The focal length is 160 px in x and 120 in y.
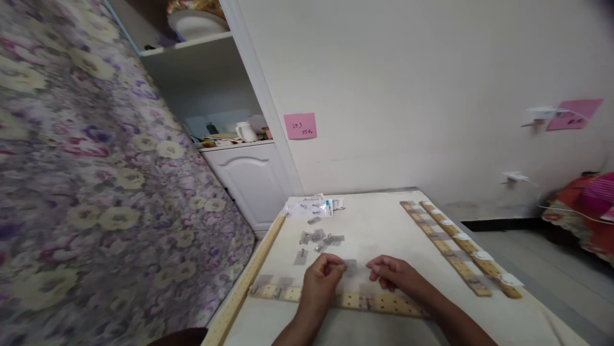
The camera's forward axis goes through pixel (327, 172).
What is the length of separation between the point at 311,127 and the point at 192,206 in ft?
2.573

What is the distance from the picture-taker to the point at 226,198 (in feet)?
2.930

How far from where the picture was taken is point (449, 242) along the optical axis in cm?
45.6

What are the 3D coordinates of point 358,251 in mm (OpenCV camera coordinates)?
(97, 327, 483)

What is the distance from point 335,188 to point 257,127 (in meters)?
0.658

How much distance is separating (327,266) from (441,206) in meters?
0.863

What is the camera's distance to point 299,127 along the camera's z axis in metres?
0.704

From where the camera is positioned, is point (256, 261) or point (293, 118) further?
point (293, 118)

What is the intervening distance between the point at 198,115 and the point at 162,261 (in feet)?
3.523

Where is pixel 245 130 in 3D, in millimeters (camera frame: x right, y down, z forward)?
(-426, -284, 811)

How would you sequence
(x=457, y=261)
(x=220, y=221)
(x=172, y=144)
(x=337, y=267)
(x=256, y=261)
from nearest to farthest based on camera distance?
1. (x=337, y=267)
2. (x=457, y=261)
3. (x=256, y=261)
4. (x=172, y=144)
5. (x=220, y=221)

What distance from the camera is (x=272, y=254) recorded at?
503 millimetres

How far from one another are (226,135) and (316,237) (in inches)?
31.29

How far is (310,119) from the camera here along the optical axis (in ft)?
2.248

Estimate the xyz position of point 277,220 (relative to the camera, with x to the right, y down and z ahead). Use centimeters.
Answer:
(-21.3, 27.8, 66.2)

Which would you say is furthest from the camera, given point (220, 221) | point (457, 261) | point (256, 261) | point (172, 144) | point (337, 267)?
point (220, 221)

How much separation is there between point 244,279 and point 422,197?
0.748m

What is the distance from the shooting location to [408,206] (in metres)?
0.650

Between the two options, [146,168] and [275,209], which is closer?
[146,168]

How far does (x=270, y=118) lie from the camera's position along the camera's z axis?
68.6 centimetres

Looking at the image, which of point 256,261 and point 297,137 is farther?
point 297,137

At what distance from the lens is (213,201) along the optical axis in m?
0.839

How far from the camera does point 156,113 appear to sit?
0.639 m
